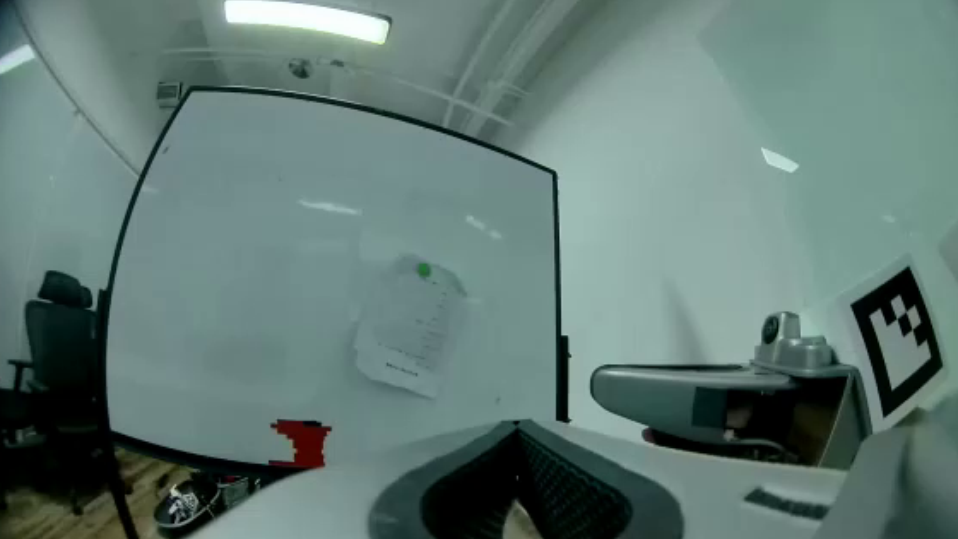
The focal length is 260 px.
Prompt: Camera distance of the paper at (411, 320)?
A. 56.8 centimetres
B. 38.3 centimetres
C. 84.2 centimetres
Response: A

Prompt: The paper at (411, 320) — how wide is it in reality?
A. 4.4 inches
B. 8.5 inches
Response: B

